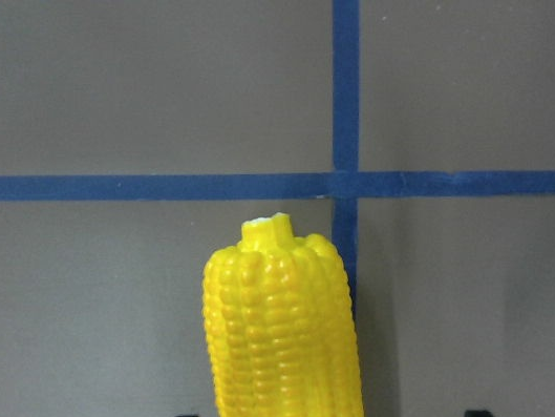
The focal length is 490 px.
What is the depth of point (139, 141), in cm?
18.8
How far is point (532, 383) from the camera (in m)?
0.191
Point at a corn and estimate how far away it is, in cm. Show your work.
Location: (281, 336)
Opposite edges: (213, 375), (357, 353)
Span in the image = sqrt((357 - 213)**2 + (375 - 353)**2) = 146 px
True span ~ 4.9 cm
Distance = focal length * true span / span in the image = 490 * 4.9 / 146 = 16.4 cm
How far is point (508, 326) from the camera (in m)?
0.188
